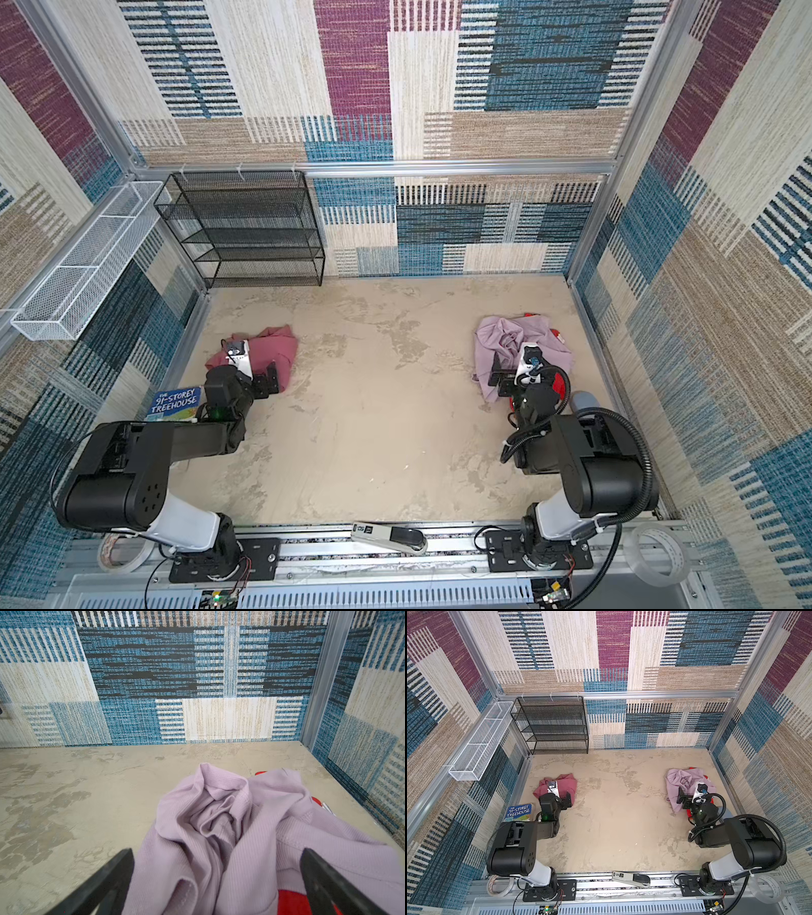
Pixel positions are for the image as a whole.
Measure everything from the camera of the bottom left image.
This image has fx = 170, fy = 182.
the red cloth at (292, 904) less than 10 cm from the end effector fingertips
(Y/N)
Y.
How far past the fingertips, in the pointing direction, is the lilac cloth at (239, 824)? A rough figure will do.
Approx. 5 cm.
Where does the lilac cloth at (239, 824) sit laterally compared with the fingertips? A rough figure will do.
Approximately 2 cm to the right.
